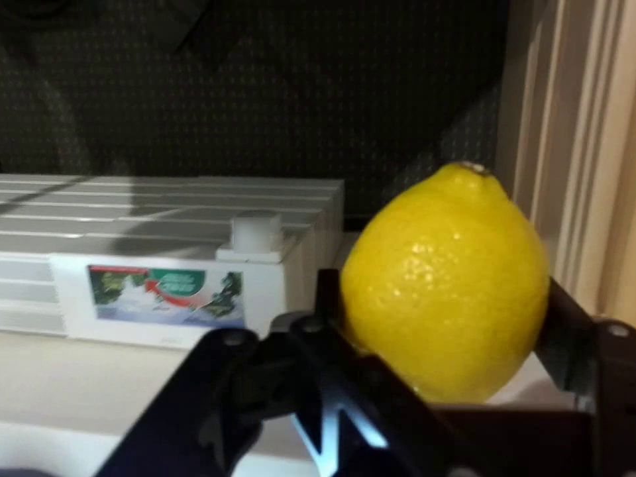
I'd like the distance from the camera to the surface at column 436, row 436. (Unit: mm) 76 mm
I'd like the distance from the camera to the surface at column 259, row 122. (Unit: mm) 1166 mm
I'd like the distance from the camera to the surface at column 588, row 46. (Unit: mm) 414 mm
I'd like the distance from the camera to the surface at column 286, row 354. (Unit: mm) 119 mm
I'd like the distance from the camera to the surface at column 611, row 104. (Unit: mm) 354 mm
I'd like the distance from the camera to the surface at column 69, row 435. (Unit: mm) 478 mm
